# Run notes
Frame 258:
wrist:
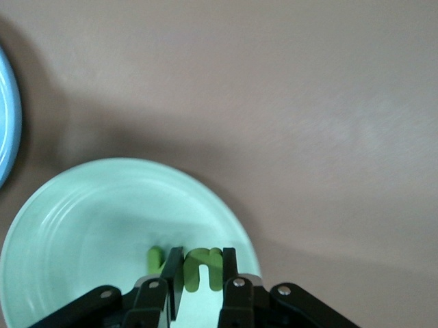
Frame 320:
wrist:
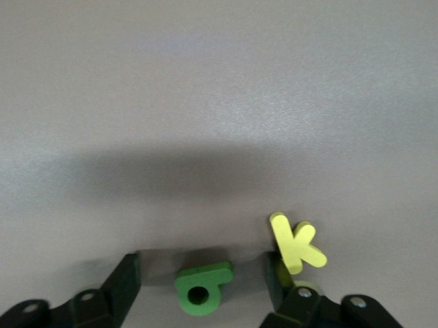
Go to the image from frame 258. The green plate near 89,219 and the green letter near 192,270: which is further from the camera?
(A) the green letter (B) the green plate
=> B
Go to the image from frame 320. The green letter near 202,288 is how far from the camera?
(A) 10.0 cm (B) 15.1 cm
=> B
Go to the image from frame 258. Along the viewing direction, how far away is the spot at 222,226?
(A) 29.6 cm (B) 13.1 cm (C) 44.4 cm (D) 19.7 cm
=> D
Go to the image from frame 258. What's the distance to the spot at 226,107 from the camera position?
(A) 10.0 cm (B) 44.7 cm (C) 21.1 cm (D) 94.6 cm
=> C
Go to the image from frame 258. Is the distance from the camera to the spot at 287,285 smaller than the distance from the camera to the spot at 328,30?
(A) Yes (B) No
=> A
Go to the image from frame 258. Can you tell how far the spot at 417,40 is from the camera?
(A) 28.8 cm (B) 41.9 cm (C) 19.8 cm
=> C
